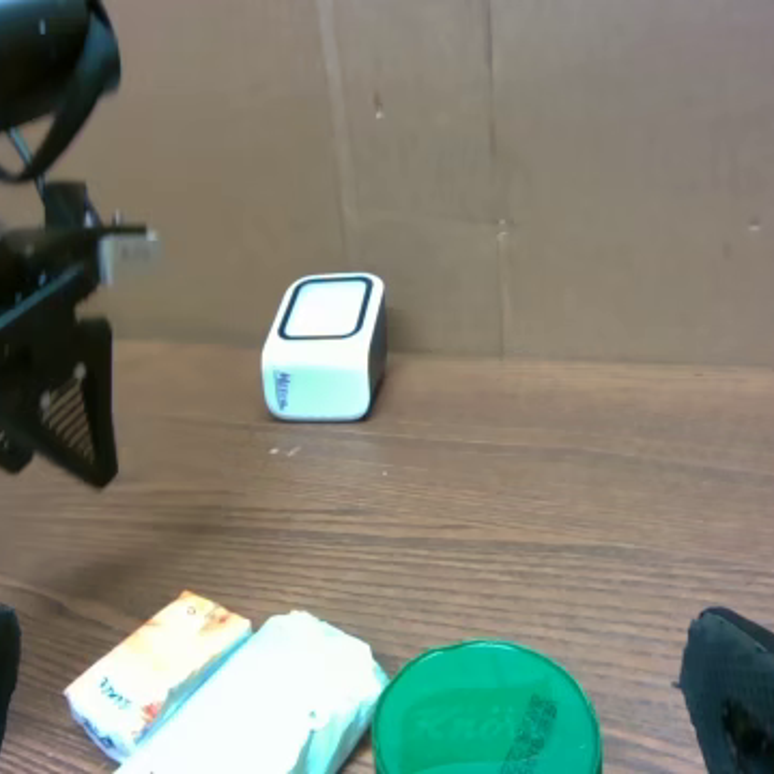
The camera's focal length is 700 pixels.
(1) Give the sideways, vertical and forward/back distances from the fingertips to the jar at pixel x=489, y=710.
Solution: Right: 4.0 centimeters / down: 10.2 centimeters / forward: 7.5 centimeters
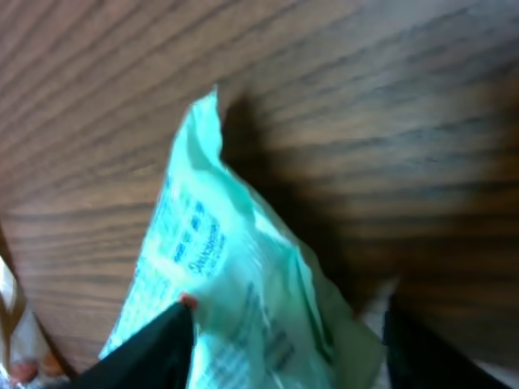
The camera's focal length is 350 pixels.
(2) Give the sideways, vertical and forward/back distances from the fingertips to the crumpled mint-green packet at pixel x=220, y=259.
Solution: Left: 1.8 centimeters / up: 1.9 centimeters / forward: 0.2 centimeters
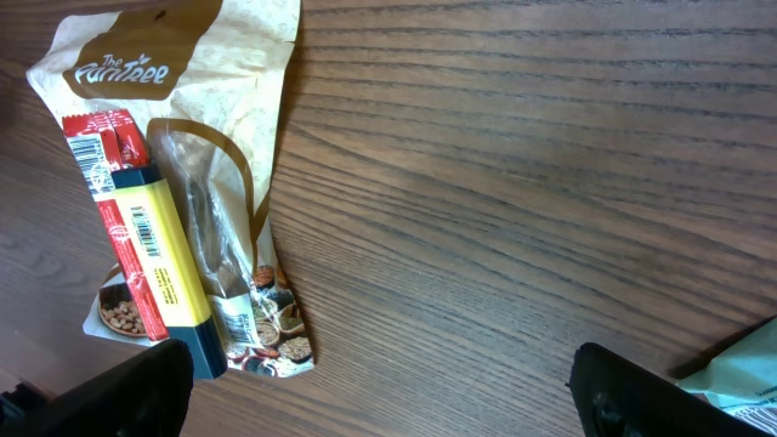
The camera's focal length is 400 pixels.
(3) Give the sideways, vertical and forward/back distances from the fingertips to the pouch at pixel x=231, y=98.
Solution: Left: 6.9 centimeters / up: 4.6 centimeters / forward: 10.9 centimeters
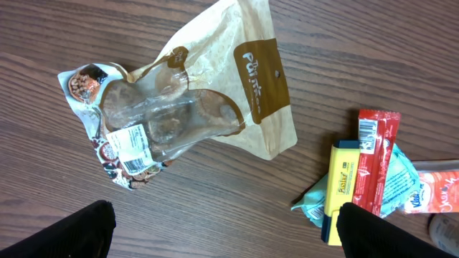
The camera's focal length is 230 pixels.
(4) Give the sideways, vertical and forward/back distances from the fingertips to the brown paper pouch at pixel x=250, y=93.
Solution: Right: 1.9 centimeters / up: 1.4 centimeters / forward: 12.5 centimeters
